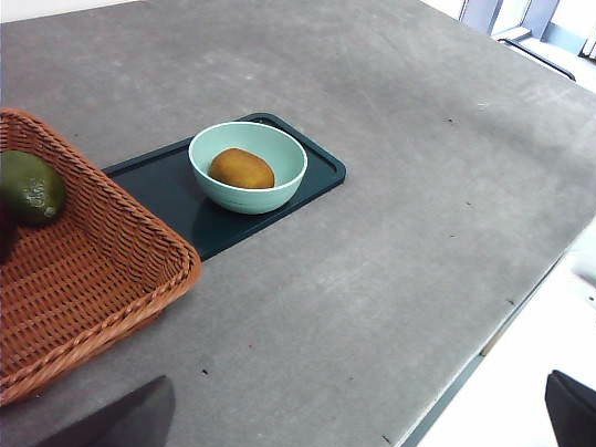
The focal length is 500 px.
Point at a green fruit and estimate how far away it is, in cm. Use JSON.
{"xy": [30, 188], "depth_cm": 43.2}
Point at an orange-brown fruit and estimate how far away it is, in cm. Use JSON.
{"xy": [241, 168], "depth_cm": 52.8}
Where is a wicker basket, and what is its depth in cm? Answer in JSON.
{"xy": [77, 267], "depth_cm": 44.5}
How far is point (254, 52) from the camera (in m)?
0.798
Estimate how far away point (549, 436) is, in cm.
43.9
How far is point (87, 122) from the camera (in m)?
0.599
